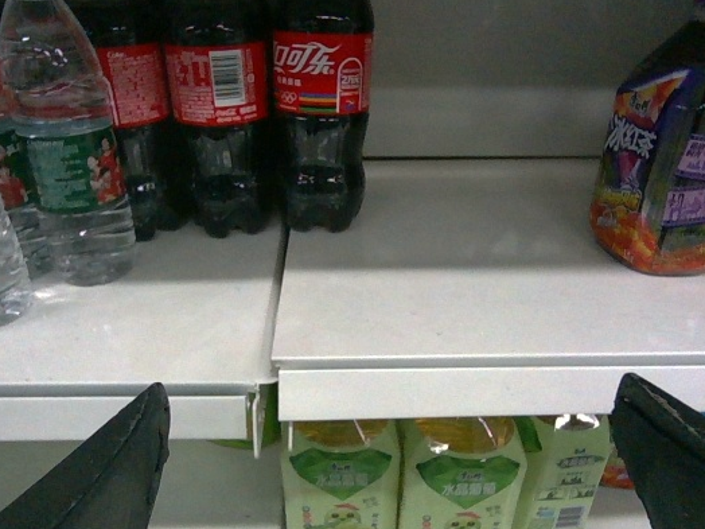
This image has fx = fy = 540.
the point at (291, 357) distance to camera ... 317 millimetres
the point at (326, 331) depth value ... 343 millimetres
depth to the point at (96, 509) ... 72 millimetres
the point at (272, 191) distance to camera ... 488 millimetres
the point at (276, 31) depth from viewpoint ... 410 millimetres
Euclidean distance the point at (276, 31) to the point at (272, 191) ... 137 millimetres
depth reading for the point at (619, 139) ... 414 millimetres
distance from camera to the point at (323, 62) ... 404 millimetres
